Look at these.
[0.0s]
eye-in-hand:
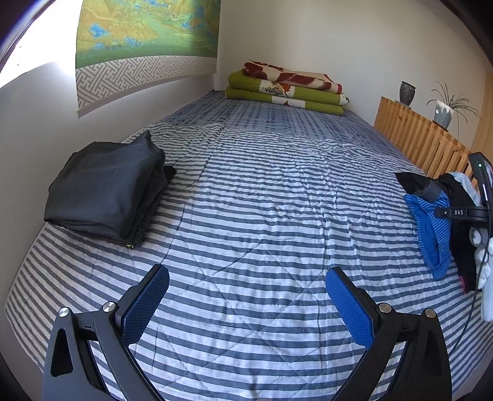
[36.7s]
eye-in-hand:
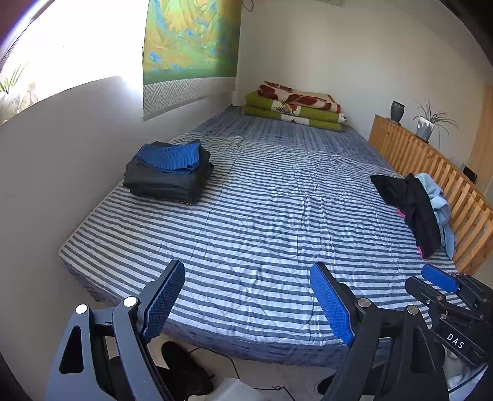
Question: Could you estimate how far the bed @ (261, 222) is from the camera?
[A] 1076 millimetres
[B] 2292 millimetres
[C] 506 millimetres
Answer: [C] 506 millimetres

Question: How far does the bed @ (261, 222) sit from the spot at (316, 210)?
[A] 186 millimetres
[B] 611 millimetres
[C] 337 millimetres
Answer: [A] 186 millimetres

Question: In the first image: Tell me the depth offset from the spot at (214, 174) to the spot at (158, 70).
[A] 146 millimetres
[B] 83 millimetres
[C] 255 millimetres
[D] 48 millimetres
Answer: [C] 255 millimetres

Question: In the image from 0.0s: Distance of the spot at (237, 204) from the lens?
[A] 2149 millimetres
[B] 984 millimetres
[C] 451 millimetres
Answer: [C] 451 millimetres

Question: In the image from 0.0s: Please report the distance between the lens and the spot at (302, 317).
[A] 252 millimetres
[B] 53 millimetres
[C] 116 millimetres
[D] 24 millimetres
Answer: [A] 252 millimetres

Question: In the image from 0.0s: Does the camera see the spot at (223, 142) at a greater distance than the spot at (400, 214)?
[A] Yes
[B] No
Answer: [A] Yes

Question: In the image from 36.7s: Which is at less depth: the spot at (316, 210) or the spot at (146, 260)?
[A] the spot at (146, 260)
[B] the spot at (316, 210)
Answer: [A] the spot at (146, 260)

